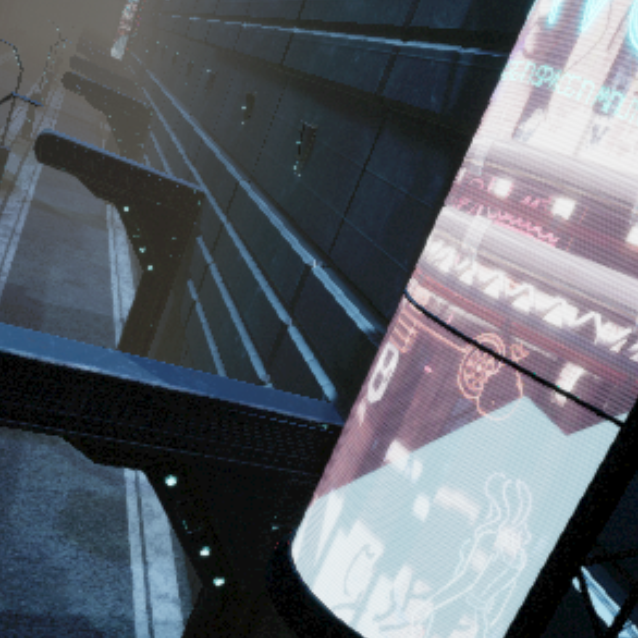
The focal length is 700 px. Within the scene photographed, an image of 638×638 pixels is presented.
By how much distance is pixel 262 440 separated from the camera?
24.5 ft

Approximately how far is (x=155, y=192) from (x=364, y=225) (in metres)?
10.1

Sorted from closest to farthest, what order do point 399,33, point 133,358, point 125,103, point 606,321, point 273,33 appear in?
1. point 606,321
2. point 133,358
3. point 399,33
4. point 273,33
5. point 125,103

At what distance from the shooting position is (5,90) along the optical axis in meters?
56.7

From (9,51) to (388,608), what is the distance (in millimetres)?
89980

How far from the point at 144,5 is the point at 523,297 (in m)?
63.5

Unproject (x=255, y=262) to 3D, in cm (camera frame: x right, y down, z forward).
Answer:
(-102, -97, 1324)

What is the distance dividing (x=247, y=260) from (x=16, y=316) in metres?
9.12

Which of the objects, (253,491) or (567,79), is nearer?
(567,79)

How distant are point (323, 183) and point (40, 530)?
23.7ft

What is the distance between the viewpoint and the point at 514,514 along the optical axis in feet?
16.3

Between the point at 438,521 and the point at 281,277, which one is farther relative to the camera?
the point at 281,277

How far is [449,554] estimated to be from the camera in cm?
566

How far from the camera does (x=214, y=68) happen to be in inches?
945

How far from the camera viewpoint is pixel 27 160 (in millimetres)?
38204

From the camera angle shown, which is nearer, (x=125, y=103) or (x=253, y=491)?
(x=253, y=491)

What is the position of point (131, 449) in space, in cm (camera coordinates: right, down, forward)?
(-177, 132, 731)

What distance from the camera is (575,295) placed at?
5169mm

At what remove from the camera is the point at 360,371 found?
306 inches

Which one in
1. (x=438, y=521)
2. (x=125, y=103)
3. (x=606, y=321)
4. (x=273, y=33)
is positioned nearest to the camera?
(x=606, y=321)

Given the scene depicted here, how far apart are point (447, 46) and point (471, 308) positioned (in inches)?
138

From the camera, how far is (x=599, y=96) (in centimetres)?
528

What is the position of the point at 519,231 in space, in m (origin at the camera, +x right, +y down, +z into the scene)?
(1.81, -0.78, 6.12)
